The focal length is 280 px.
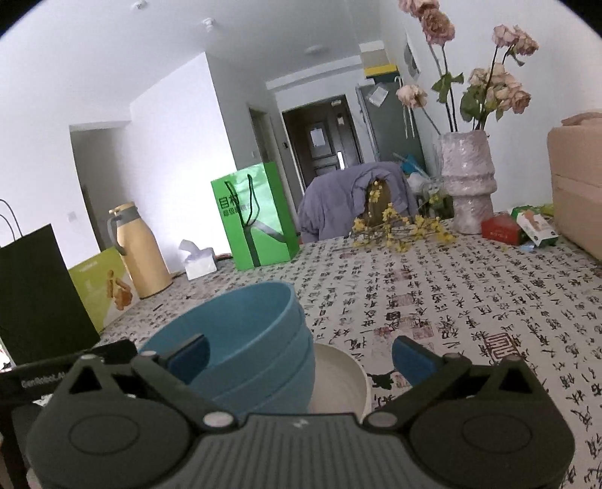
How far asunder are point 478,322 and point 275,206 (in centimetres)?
58.4

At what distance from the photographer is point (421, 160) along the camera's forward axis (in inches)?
115.22

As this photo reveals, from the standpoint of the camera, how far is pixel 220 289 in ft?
2.42

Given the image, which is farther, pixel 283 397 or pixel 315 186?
pixel 315 186

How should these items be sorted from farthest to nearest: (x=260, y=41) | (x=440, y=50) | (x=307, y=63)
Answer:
1. (x=307, y=63)
2. (x=260, y=41)
3. (x=440, y=50)

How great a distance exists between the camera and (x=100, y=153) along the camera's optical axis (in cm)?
334.0

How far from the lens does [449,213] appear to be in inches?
81.25

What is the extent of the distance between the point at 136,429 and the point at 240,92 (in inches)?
166.29

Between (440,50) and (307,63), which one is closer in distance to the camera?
(440,50)

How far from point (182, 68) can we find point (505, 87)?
144.90 inches

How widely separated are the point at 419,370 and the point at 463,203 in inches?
25.04

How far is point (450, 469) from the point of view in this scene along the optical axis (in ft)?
0.12

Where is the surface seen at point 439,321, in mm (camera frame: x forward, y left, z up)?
(353, -192, -69)

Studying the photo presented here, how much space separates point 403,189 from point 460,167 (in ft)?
2.46

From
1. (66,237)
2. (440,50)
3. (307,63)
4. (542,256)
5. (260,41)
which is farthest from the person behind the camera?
(307,63)

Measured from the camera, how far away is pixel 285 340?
0.18 meters

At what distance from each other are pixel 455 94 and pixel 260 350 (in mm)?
1844

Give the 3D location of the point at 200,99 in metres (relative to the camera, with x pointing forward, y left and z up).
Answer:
(2.745, 1.217, 2.077)

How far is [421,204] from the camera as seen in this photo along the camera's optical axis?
6.823ft

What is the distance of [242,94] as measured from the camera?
11.081 feet

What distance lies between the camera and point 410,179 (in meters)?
2.19

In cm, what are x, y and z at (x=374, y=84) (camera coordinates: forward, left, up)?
(269.2, -86.7, 220.9)

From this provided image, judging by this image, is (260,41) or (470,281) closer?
(470,281)
